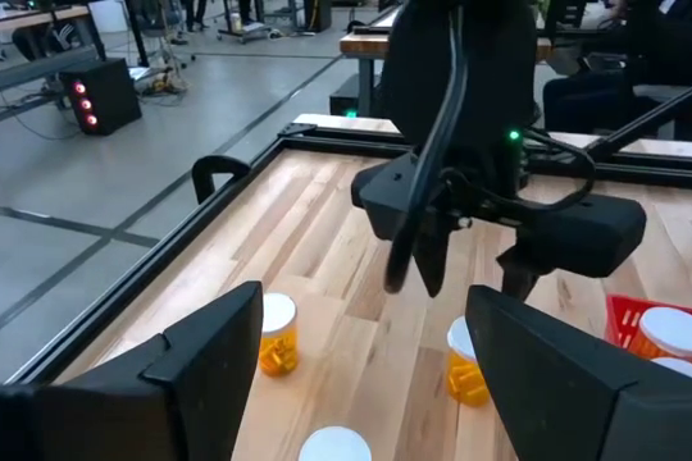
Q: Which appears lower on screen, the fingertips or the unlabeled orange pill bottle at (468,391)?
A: the unlabeled orange pill bottle at (468,391)
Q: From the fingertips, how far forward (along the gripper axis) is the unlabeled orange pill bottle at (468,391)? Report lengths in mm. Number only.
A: 179
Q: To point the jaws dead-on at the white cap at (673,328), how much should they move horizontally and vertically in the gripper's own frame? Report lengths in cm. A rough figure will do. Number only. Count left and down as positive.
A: -26, 12
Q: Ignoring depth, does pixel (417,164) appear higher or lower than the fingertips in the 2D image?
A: higher
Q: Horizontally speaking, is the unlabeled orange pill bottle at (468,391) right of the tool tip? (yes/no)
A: yes
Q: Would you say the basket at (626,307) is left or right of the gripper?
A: right
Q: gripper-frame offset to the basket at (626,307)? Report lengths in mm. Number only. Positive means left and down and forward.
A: -244, 128, 219
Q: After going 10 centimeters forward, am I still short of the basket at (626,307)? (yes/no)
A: yes
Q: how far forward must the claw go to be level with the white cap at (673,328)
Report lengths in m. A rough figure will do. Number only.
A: 0.18
